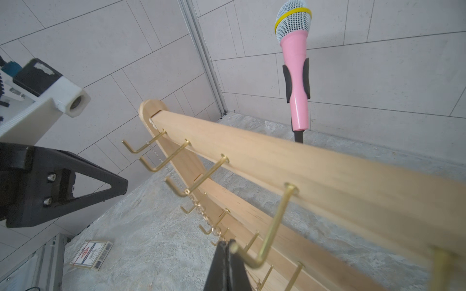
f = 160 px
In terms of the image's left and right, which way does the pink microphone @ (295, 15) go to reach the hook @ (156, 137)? left
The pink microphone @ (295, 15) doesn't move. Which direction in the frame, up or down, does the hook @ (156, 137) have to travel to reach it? up
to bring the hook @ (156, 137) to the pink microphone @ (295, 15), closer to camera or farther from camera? farther
